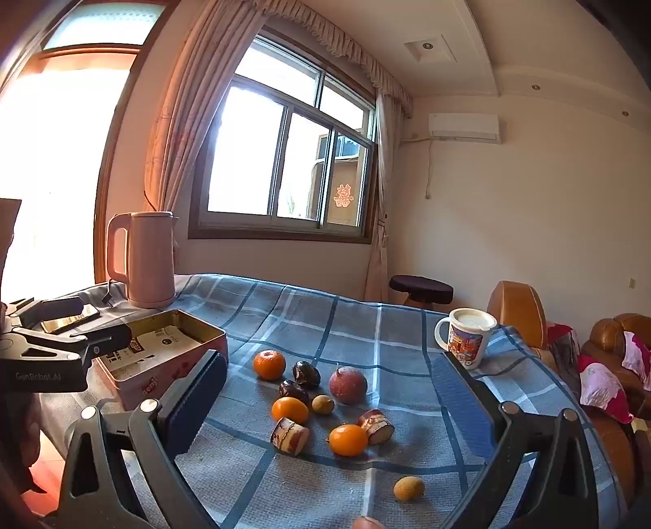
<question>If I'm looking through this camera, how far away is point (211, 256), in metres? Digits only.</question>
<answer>1.323</answer>
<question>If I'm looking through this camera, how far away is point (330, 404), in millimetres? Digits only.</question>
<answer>275</answer>
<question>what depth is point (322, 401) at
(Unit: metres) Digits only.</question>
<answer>0.274</answer>
